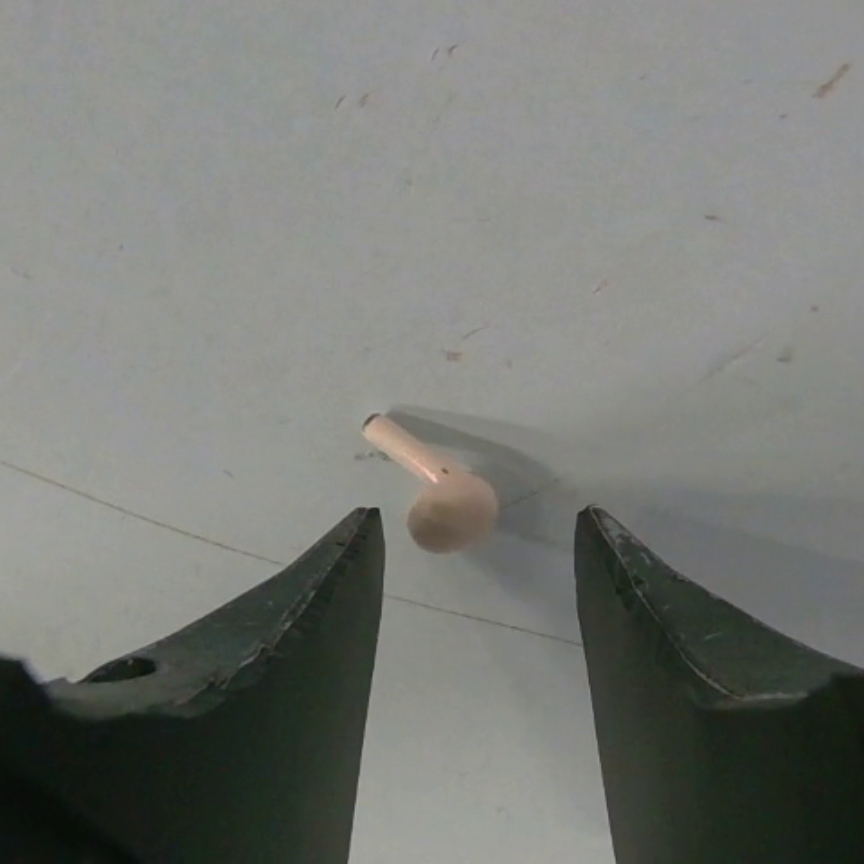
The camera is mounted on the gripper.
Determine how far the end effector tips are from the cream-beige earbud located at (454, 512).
0.4 inches
